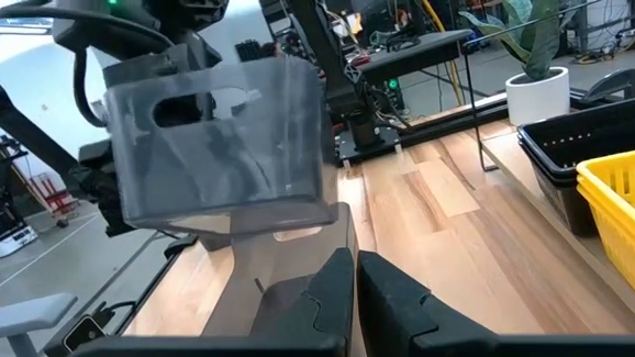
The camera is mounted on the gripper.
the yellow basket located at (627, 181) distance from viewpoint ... 23.0 cm
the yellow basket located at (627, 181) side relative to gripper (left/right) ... right
